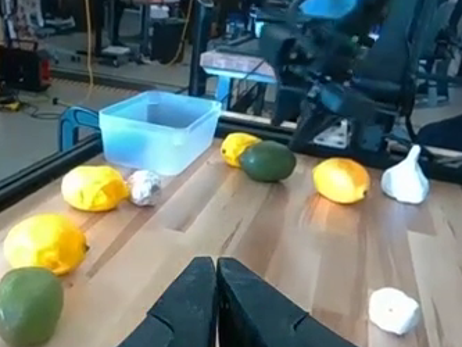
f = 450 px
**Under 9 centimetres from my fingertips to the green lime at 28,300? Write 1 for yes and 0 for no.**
0

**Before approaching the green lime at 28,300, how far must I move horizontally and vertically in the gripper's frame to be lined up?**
10.7 centimetres left, 10.4 centimetres down

